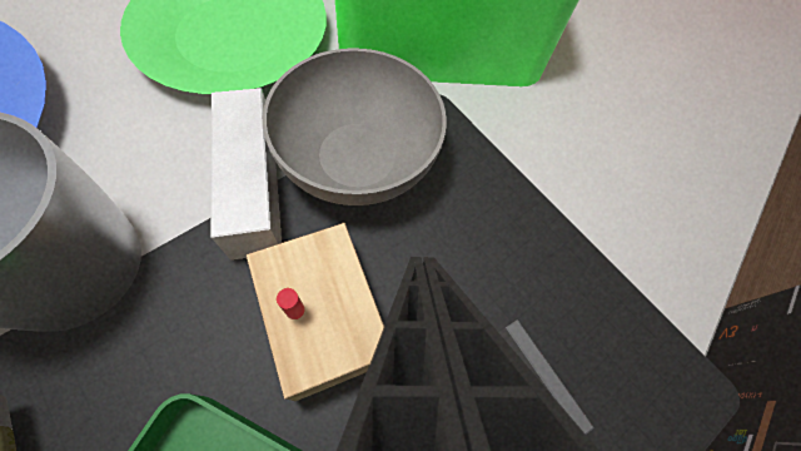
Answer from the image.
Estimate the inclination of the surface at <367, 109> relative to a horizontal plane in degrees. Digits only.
36
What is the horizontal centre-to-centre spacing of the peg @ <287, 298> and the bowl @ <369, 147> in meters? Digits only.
0.116
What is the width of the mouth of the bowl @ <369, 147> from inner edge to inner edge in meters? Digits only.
0.103
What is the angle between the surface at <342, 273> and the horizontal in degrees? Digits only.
0
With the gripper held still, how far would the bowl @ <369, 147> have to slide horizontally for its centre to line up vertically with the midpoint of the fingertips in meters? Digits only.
0.115
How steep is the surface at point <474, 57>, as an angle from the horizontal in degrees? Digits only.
90
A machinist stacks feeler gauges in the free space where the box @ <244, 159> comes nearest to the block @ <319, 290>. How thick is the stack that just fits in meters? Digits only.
0.008
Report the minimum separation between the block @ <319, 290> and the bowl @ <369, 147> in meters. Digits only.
0.012
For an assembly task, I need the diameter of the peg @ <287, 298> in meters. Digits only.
0.010
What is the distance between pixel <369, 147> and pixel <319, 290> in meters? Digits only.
0.115
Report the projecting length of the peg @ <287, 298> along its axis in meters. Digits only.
0.022
